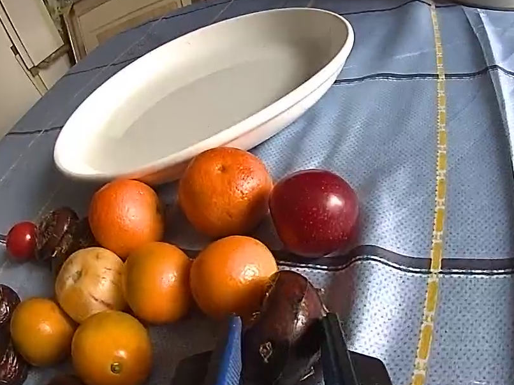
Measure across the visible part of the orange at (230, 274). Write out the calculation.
Real size ≈ 3.5 cm
Opposite edges: (211, 316), (248, 237)
Size in the image = √((248 - 211)² + (316 - 237)²) = 87 px
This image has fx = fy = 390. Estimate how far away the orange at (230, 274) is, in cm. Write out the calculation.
Depth = focal length · real size / size in the image = 390 · 3.5 / 87 = 15.7 cm
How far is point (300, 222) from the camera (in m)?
0.162
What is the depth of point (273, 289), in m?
0.133
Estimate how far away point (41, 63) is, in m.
1.247
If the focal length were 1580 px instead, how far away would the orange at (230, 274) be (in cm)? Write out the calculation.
Depth = focal length · real size / size in the image = 1580 · 3.5 / 87 = 63.6 cm
